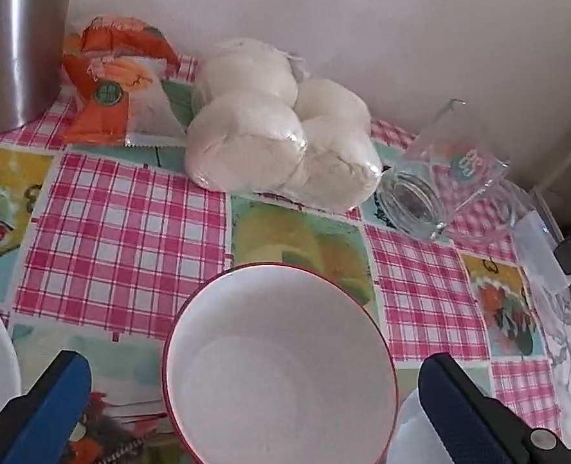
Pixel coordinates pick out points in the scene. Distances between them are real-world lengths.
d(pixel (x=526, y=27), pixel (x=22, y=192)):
58.2 cm
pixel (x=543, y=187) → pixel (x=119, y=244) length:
69.8 cm
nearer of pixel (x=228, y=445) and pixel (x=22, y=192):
pixel (x=228, y=445)
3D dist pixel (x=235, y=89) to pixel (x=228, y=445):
21.8 cm
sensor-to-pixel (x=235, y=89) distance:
25.4 cm
